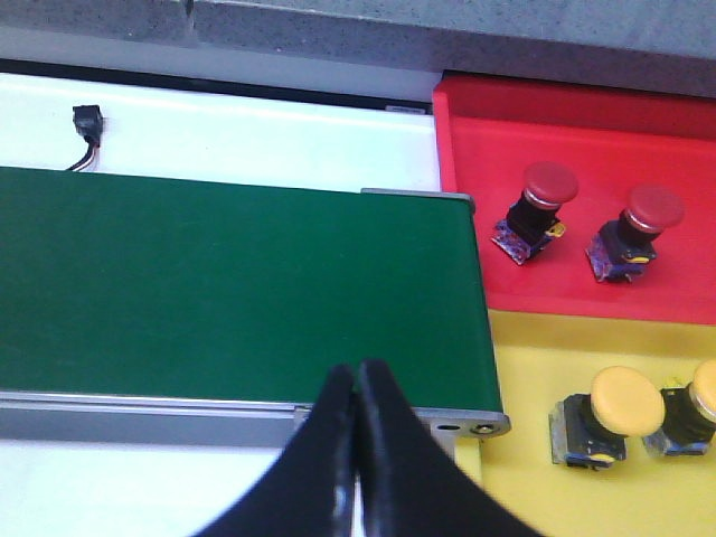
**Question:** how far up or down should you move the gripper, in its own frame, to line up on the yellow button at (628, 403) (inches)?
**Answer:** 4.0 inches down

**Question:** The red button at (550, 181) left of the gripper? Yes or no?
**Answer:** No

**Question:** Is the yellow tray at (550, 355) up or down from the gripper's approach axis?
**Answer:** Down

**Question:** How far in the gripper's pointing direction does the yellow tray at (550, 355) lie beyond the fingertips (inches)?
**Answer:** Approx. 9.4 inches

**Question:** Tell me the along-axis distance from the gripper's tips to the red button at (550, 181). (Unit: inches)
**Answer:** Approx. 11.0 inches

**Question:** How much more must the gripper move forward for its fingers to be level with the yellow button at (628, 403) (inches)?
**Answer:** Approx. 5.7 inches

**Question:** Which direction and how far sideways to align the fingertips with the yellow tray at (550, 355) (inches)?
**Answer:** 5.2 inches to the right

